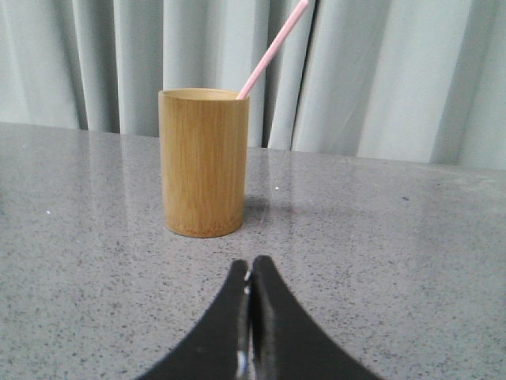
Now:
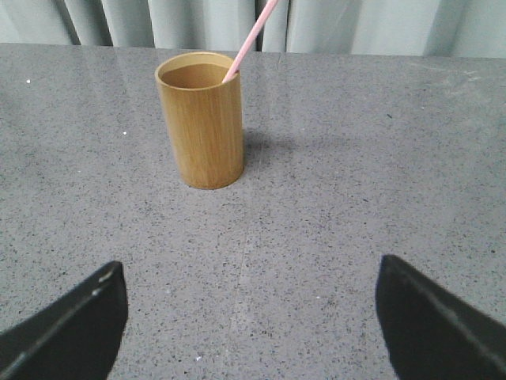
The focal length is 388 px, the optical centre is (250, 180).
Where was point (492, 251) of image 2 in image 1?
out of view
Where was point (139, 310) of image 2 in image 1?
[74, 355]
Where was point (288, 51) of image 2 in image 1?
[294, 149]
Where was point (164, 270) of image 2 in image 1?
[123, 311]
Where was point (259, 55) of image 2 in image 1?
[264, 149]
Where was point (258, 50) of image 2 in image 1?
[264, 145]
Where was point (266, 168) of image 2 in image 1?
[269, 226]
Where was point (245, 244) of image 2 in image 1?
hidden
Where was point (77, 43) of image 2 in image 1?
[85, 128]
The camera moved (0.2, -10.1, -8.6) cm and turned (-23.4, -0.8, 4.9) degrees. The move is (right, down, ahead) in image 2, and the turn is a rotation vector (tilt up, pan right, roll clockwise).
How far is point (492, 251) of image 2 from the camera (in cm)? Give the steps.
Same point in image 1: out of view, so can't triangulate
Depth by eye ≈ 37.0 cm
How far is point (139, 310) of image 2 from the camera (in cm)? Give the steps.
Same point in image 1: (74, 355)
Lens distortion: small
Without the rotation = (74, 355) rotated by (23.4, 0.8, -4.9) degrees = (104, 198)
Parallax in y = 198 - 310 = -112 px
Pixels from centre = 198 - 180 = 18 px
Depth = (focal length · move down - pixels from centre · move ahead) / parallax = (388 · (-10.1) - 18 · (-8.6)) / (-112) = (-3918.8 - (-154.8)) / (-112) = -3764 / (-112) = 33.6 cm
